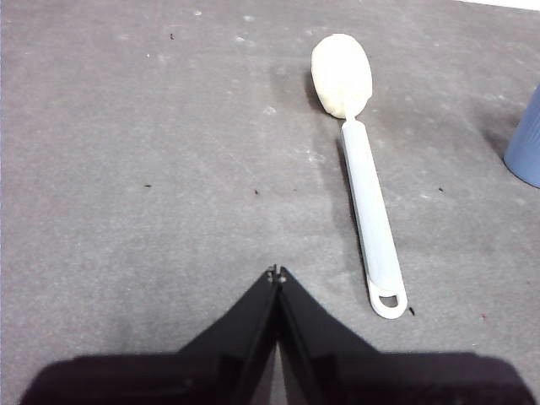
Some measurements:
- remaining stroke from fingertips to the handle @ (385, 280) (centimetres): 7.5
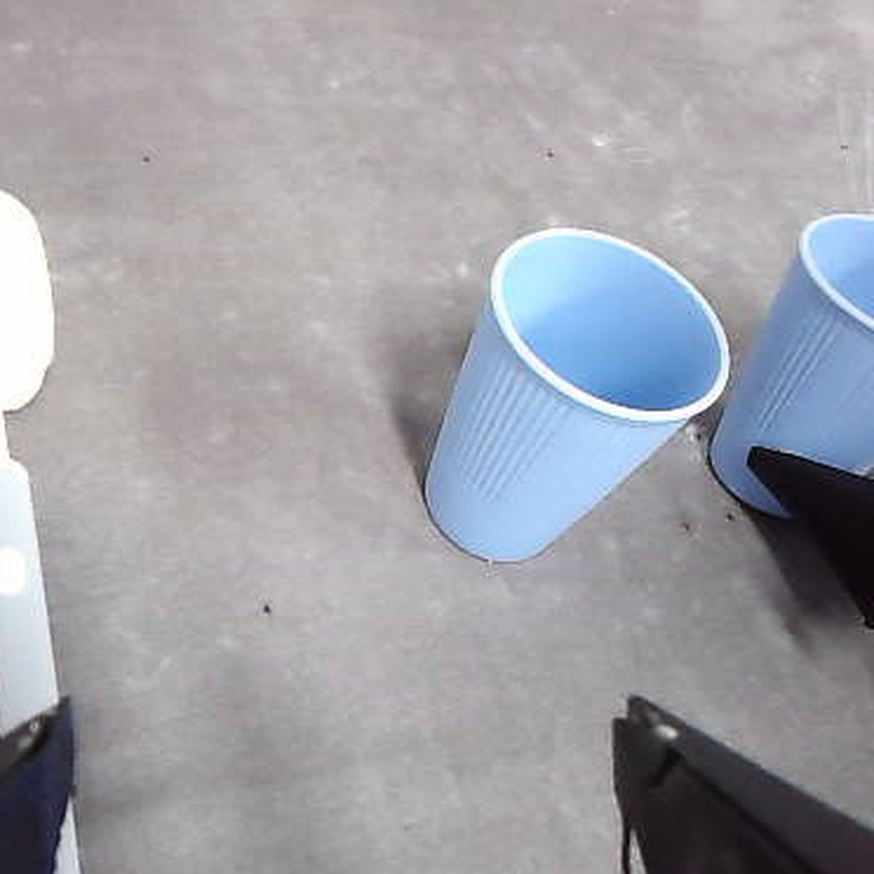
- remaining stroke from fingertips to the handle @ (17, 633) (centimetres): 17.9
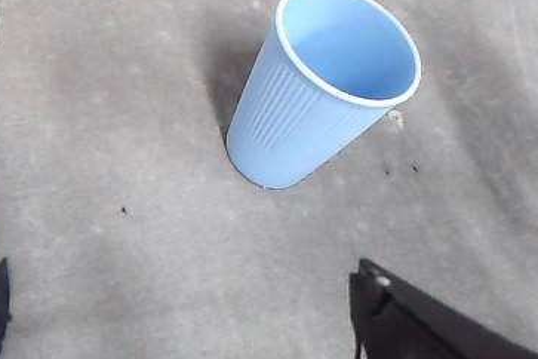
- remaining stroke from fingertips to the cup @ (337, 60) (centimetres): 27.9
